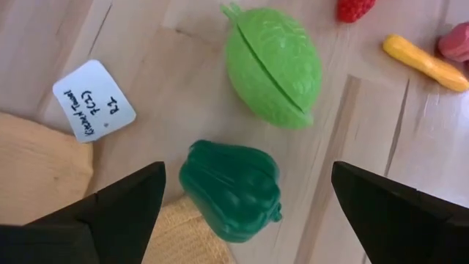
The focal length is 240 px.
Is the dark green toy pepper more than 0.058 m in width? nope
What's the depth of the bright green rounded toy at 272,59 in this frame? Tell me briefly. Somewhere near 0.112 m.
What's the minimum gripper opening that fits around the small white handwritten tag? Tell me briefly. Probably around 0.035 m.
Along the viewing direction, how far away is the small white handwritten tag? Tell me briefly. About 0.146 m.
